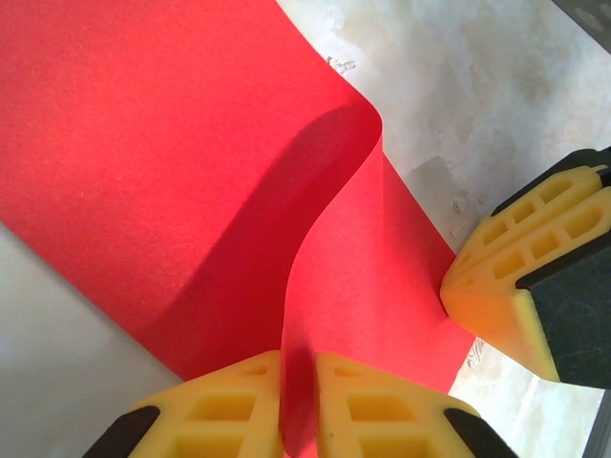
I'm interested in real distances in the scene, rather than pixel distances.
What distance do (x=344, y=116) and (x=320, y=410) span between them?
0.298 feet

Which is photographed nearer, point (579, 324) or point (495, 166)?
point (579, 324)

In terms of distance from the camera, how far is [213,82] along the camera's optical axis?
10.2 cm

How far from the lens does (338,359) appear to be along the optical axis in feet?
0.278

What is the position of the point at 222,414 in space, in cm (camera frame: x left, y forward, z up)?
(1.5, 7.2, -3.5)

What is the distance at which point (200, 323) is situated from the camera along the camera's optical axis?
9.6cm

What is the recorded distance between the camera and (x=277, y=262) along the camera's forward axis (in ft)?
0.354

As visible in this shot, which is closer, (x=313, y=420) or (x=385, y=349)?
(x=313, y=420)

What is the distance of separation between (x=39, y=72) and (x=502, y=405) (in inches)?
7.62

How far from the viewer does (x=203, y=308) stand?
9.7cm

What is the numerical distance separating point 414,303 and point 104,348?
0.098 meters

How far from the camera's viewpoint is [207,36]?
0.102m

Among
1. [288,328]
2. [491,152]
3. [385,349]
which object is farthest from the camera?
[491,152]

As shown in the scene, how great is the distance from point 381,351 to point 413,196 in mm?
56

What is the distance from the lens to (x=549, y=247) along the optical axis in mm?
105

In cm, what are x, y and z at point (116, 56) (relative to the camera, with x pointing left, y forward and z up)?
(4.4, 9.0, 4.3)

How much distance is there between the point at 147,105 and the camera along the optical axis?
0.093 meters

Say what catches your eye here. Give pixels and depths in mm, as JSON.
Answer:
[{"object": "paper", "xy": [143, 143], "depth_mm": 92}]
